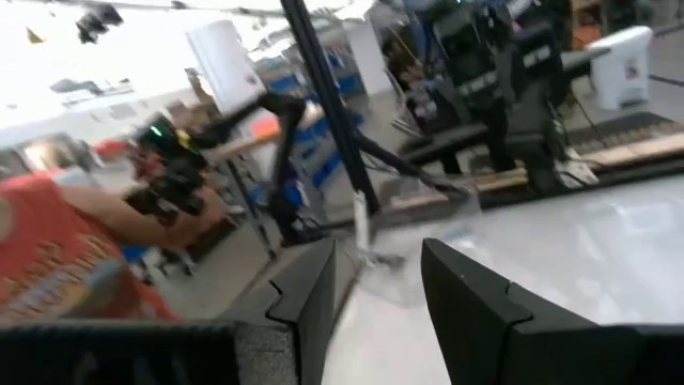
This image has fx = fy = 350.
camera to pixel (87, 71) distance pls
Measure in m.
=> 3.699 m
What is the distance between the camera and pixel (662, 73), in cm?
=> 343.6 cm
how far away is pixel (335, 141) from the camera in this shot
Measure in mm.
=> 747 mm
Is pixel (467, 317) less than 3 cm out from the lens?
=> No
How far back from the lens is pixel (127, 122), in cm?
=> 393.7 cm
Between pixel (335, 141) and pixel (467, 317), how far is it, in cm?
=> 69.0 cm
